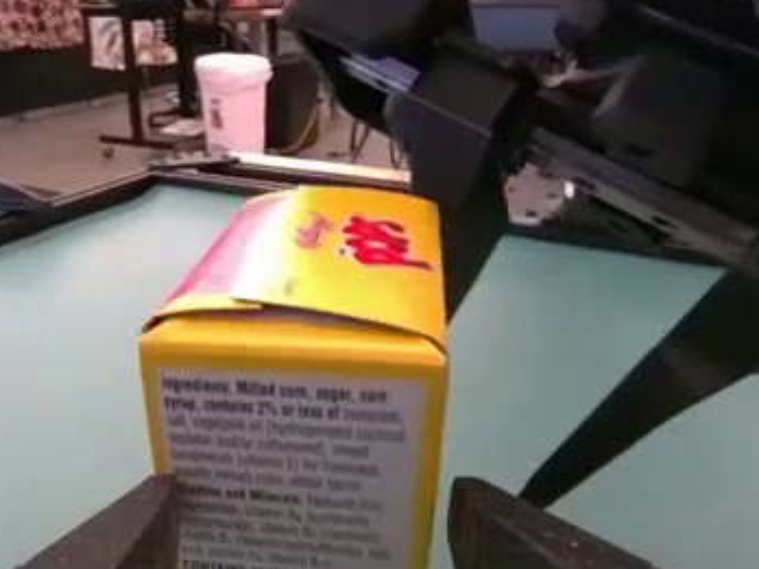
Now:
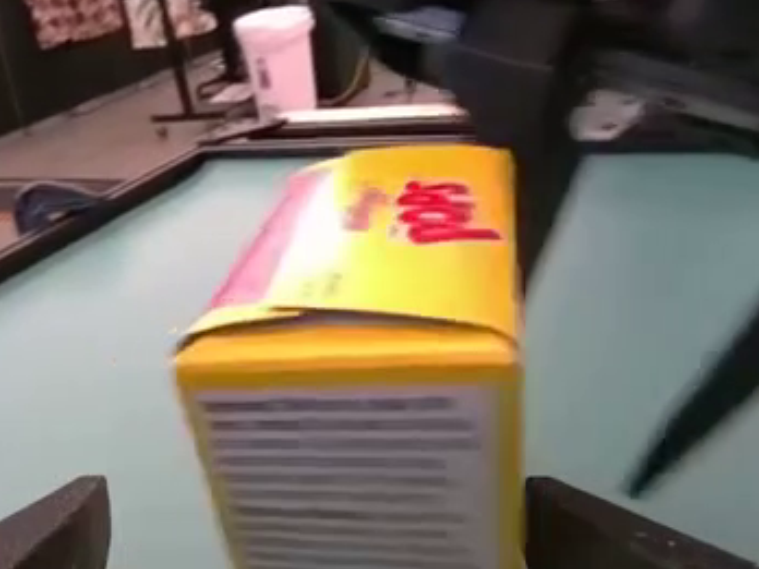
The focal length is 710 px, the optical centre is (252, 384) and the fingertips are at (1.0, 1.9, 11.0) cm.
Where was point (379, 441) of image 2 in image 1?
[319, 428]
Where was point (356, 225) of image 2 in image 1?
[308, 243]
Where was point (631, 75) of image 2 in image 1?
[558, 154]
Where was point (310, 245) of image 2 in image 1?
[269, 253]
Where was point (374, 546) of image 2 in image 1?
[300, 531]
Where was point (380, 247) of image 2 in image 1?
[330, 262]
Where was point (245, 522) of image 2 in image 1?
[185, 501]
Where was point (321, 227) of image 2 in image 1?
[278, 241]
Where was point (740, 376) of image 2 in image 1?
[611, 434]
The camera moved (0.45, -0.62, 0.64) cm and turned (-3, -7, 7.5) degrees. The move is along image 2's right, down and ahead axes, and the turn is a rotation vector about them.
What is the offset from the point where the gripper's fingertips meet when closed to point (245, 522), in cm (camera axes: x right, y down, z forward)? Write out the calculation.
Match in image 1: (185, 501)
Lens distortion: small
Corrected for the turn = (185, 501) rotated by (3, 7, -7.5) degrees = (285, 465)
Disparity in y = 465 - 522 = -57 px
Pixels from centre = 465 - 384 = 81 px
Depth = (focal length * move down - pixels from centre * move ahead) / disparity = (710 * (-0.62) - 81 * 0.64) / (-57) = (-440.2 - 51.84) / (-57) = -492.04 / (-57) = 8.6 cm
Right of the camera = (x - centre x) * depth / focal length = (245 - 252) * 8.6 / 710 = -0.1 cm
Down from the camera = (y - centre y) * depth / focal length = (522 - 384) * 8.6 / 710 = 1.7 cm
Offset = (right, down, depth) - fingertips = (-0.1, 1.7, 8.6) - (1.0, 1.9, 11.0) = (-1.1, -0.2, -2.4) cm
Between the fingers? maybe
